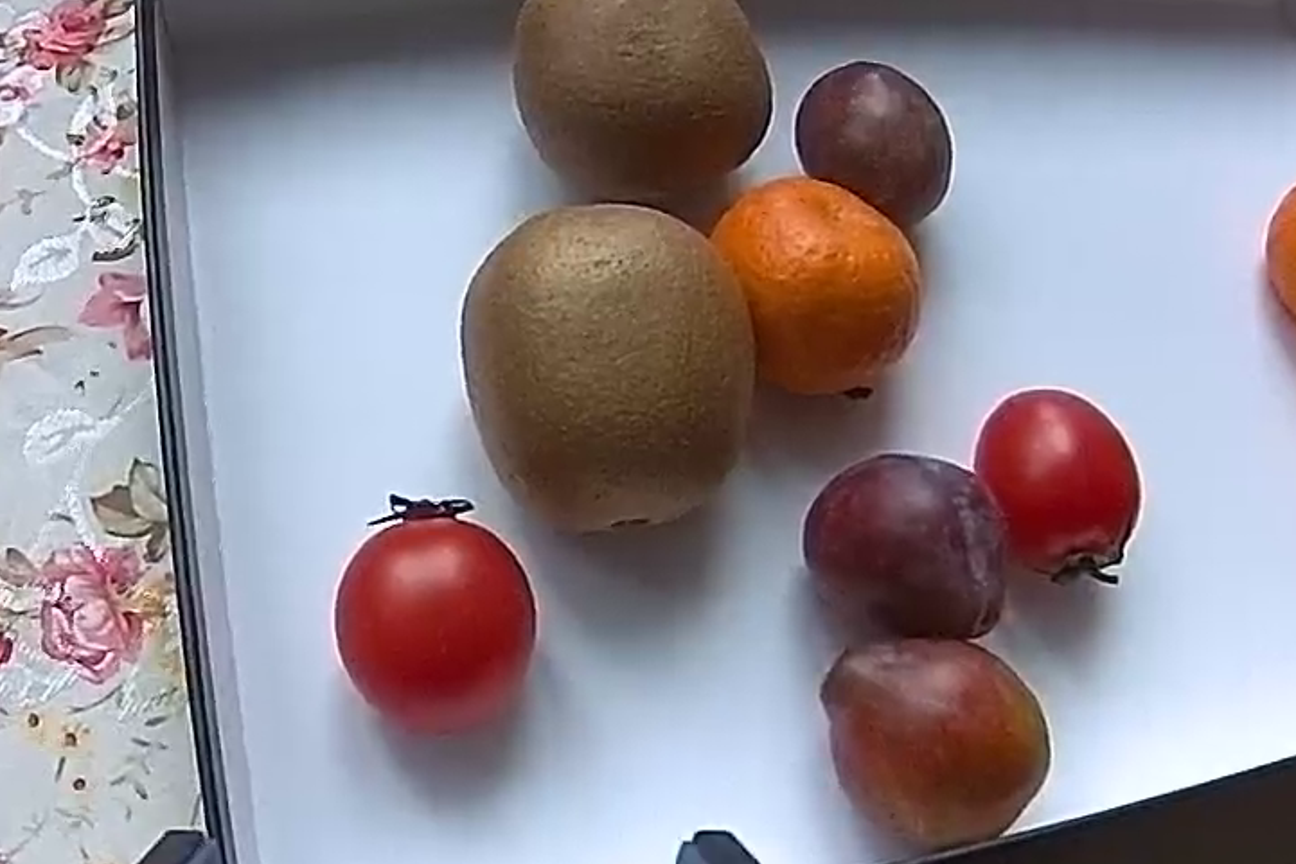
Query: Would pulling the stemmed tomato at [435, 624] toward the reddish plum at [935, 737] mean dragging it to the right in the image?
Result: yes
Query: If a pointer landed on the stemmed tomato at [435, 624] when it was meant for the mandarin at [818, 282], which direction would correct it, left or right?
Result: right
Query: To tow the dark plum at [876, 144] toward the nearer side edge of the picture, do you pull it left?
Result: no
